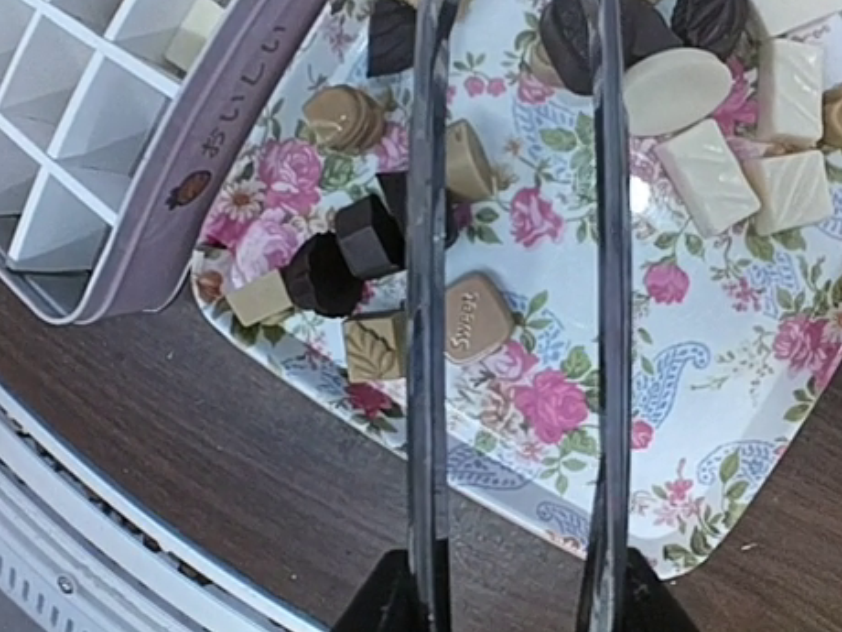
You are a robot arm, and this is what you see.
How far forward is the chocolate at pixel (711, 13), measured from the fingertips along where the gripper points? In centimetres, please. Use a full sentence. In the pointing direction, the distance still to close between the jaws and the chocolate at pixel (711, 13) is 13.9 centimetres.
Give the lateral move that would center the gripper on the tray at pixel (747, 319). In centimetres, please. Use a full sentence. Measured sideways from the fingers, the position of the tray at pixel (747, 319) is 8.2 centimetres right.
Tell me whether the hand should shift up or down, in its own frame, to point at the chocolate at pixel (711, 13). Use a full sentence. To aim directly at the chocolate at pixel (711, 13), the end effector must shift, in its own frame, up.
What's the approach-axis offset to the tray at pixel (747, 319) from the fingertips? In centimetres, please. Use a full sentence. The axial distance from the jaws to the tray at pixel (747, 319) is 11.3 centimetres.
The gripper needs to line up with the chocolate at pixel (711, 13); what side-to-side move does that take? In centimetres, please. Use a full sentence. I need to move sideways to line up with the chocolate at pixel (711, 13), and the move is 6.6 centimetres right.
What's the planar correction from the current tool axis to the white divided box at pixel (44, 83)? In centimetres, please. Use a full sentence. Depth aside, aligning with the white divided box at pixel (44, 83) needs a move of 18.3 centimetres left and 6.7 centimetres up.
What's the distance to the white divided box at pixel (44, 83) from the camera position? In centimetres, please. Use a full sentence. The depth of the white divided box at pixel (44, 83) is 19.4 centimetres.
